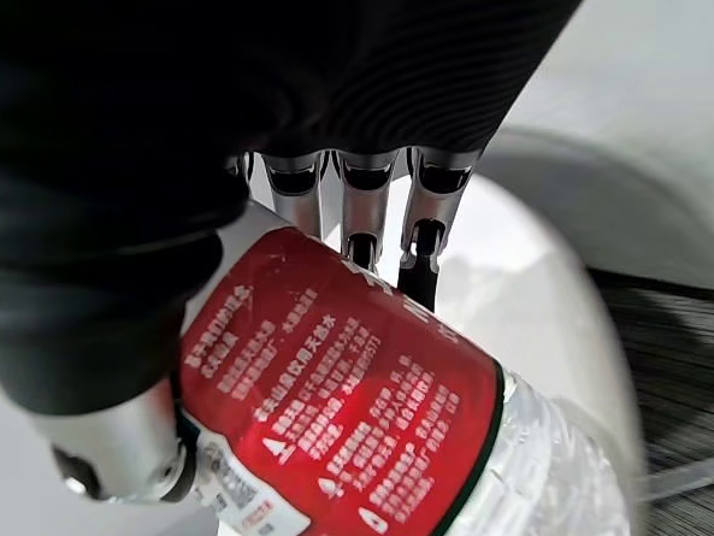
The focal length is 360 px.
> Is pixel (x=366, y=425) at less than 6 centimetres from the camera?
nope
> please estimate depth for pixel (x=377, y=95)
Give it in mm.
The camera is 57 millimetres from pixel (x=377, y=95).
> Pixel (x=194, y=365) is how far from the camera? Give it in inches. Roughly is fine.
Close to 3 inches.
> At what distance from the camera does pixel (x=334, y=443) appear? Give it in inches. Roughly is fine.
The depth is 3 inches.
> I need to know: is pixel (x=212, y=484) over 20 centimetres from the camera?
nope
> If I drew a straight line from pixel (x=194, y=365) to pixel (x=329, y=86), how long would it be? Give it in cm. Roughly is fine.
Straight line: 6 centimetres.
